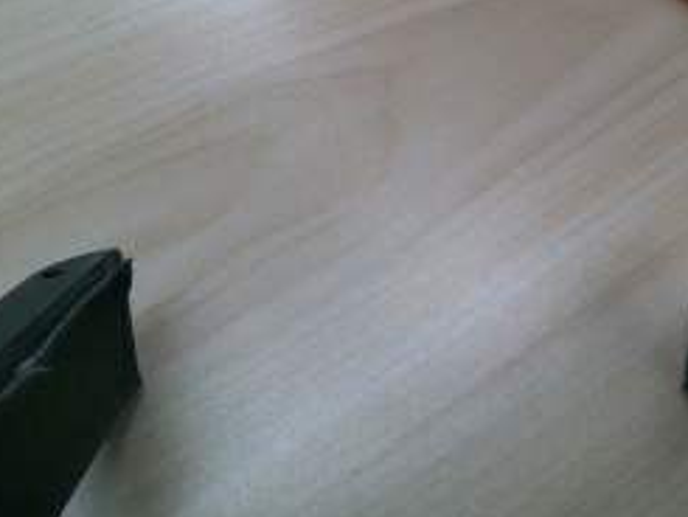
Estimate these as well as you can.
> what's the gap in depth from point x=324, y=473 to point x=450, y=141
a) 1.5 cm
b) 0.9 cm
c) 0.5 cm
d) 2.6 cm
d
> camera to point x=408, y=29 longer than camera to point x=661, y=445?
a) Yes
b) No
a
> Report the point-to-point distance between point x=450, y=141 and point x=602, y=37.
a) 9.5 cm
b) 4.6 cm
b
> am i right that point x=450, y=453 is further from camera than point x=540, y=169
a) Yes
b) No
b
